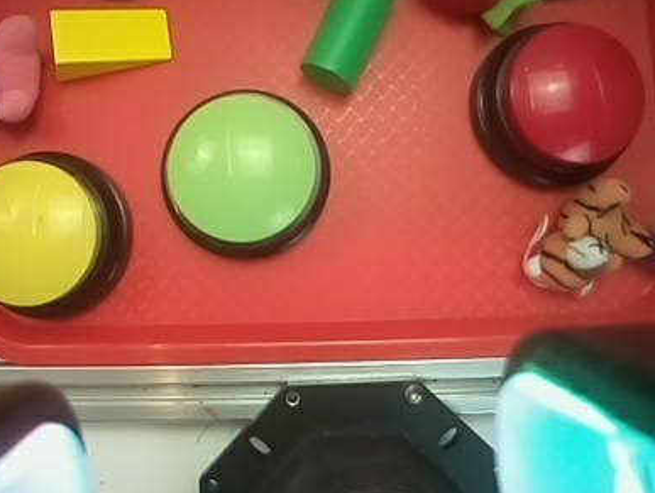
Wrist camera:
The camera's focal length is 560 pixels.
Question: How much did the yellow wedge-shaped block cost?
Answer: I can't tell from the photo.

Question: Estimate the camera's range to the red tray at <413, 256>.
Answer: 30.0 centimetres

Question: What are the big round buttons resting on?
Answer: A red textured tray.

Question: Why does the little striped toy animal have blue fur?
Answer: Its fur isn't blue; it's orange with dark stripes.

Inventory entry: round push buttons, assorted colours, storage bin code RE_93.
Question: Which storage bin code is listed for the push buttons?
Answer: RE_93

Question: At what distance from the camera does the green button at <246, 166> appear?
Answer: 26.2 centimetres

